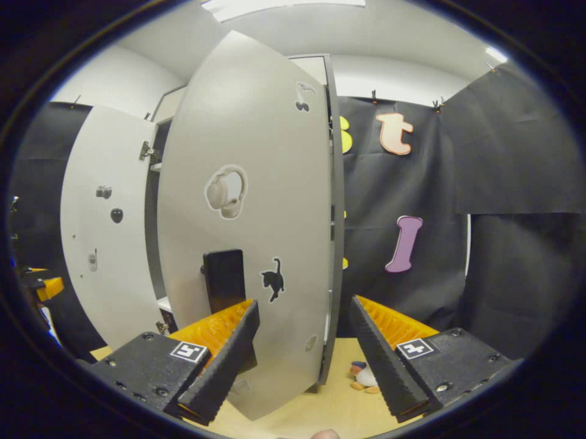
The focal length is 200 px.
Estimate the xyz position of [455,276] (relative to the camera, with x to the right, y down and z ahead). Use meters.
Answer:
(0.805, 0.319, 0.671)

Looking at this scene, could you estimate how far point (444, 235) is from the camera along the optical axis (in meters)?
0.712

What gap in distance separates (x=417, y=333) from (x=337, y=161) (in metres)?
0.300

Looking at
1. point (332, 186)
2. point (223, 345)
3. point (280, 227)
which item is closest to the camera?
point (223, 345)

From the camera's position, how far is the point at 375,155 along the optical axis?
0.811 meters

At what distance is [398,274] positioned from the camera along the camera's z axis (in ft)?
2.562

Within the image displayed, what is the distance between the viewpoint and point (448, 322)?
64.5 cm

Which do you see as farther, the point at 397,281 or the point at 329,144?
the point at 397,281

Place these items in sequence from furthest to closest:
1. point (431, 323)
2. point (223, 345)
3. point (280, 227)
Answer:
point (431, 323)
point (280, 227)
point (223, 345)

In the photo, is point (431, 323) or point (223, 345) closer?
point (223, 345)

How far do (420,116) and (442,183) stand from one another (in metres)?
0.444

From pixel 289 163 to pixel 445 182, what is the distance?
0.882 meters

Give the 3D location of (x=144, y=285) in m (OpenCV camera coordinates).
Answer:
(-0.409, 0.202, 0.388)

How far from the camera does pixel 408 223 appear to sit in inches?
30.43

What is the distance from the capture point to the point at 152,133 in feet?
1.350

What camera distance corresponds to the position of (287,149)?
9.32 inches

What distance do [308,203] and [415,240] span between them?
0.744 m

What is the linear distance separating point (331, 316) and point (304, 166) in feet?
0.979

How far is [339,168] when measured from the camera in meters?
0.310

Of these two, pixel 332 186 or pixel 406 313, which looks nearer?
pixel 332 186

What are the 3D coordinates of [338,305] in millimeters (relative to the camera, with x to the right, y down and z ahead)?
(82, 177, 316)

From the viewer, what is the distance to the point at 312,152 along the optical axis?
278 millimetres

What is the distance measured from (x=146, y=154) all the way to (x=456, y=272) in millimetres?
1348
